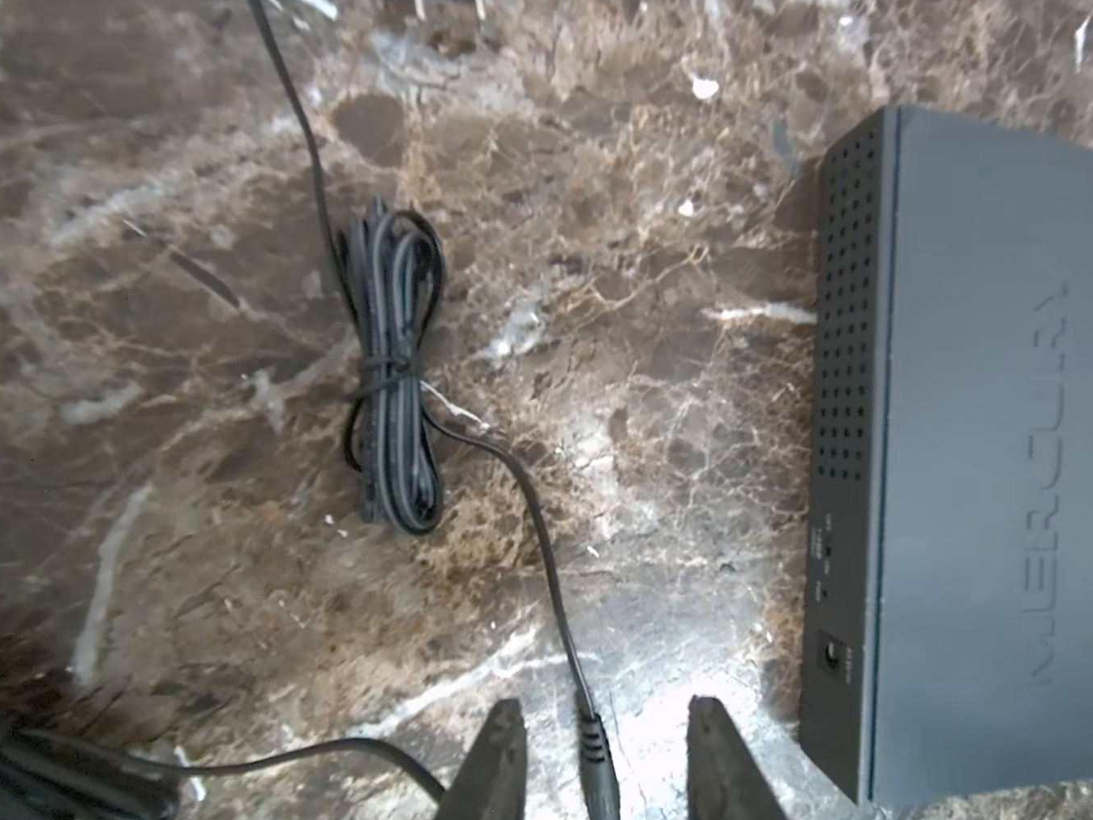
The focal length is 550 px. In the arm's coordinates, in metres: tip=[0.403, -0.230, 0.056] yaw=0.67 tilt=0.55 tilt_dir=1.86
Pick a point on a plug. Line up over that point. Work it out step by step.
Plug: pixel (597, 774)
Going straight down, the gripper lands at: (563, 642)
Gap right in the image ≈ 0.008 m
Gap up in the image ≈ -0.029 m
Image right, in the arm's axes = (cos(yaw), sin(yaw)) = (cos(0.67), sin(0.67)) = (0.784, 0.621)
Image up, in the arm's axes = (-sin(yaw), cos(yaw)) = (-0.621, 0.784)
Move = gap right · image right + gap up · image up = 0.008 · (0.784, 0.621) + (-0.029) · (-0.621, 0.784) = (0.024, -0.018) m
New position = tip + move = (0.403, -0.230) + (0.024, -0.018) = (0.427, -0.248) m
Length of the move = √(0.024² + (-0.018)²) = 0.030 m
Already lined up (within 0.02 m)? 0.030 ≥ 0.02, so no
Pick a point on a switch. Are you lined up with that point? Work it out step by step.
Switch: pixel (1017, 453)
Going straight down, the gripper lands at: (563, 642)
Gap right in the image ≈ 0.113 m
Gap up in the image ≈ 0.043 m
Image right, in the arm's axes = (cos(yaw), sin(yaw)) = (cos(0.67), sin(0.67)) = (0.784, 0.621)
Image up, in the arm's axes = (-sin(yaw), cos(yaw)) = (-0.621, 0.784)
Move = gap right · image right + gap up · image up = 0.113 · (0.784, 0.621) + 0.043 · (-0.621, 0.784) = (0.062, 0.104) m
New position = tip + move = (0.403, -0.230) + (0.062, 0.104) = (0.465, -0.126) m
Length of the move = √(0.062² + 0.104²) = 0.121 m
Lined up (within 0.02 m)? 0.121 ≥ 0.02, so no
